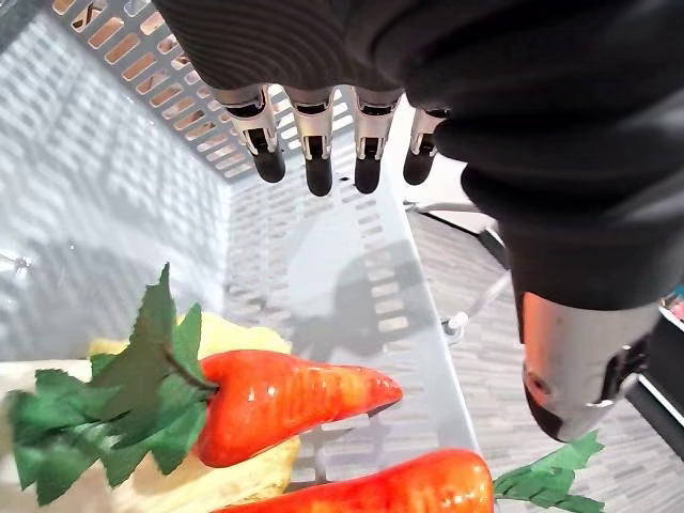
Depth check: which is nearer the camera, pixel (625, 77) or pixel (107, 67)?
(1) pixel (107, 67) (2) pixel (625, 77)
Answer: (2)
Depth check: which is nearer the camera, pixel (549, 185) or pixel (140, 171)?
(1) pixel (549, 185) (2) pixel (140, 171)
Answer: (1)
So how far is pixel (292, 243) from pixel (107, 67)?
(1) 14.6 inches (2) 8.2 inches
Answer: (2)
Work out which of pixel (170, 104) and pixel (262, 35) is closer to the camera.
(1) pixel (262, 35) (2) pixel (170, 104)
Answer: (1)
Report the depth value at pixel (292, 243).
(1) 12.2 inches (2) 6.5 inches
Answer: (1)
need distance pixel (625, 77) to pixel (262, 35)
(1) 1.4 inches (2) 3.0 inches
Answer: (2)
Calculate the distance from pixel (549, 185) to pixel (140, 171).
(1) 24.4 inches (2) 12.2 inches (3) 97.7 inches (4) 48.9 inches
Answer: (2)
